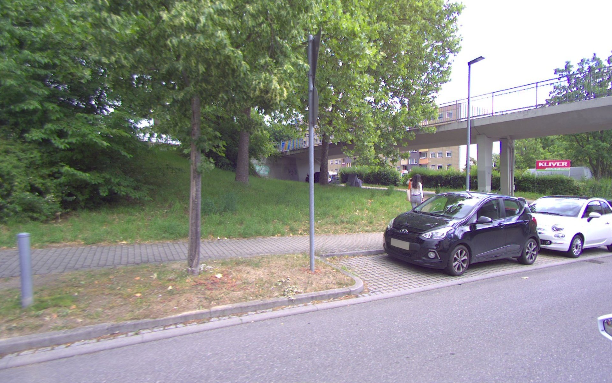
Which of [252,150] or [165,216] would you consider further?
[252,150]

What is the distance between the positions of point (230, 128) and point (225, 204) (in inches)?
523

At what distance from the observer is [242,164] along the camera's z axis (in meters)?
14.4

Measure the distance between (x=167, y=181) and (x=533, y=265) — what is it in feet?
39.2

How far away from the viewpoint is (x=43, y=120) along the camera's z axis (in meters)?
7.11

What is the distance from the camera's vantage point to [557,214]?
8161mm

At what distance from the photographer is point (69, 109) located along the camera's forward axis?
28.1 ft

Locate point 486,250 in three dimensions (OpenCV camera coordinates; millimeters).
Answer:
(3534, 1073, 6207)

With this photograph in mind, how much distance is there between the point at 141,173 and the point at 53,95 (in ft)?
10.4

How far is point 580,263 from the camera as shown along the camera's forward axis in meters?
7.05

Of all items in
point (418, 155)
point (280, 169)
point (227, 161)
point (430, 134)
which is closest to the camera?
point (430, 134)

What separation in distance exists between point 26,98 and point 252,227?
220 inches

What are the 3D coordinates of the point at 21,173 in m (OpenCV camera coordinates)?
(-6.56, -0.46, 7.19)

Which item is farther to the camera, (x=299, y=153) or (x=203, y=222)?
(x=299, y=153)

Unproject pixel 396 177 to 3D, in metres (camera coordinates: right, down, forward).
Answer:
(8.96, -1.53, 31.86)

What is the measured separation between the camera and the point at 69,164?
8.31 m

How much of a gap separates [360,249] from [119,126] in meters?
6.59

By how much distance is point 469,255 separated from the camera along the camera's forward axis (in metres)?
5.98

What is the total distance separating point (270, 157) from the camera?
33.1 m

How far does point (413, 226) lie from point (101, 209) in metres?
8.03

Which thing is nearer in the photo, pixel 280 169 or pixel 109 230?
pixel 109 230

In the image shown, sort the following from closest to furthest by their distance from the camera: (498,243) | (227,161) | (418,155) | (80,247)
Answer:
1. (80,247)
2. (498,243)
3. (227,161)
4. (418,155)

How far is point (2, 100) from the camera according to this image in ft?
24.2
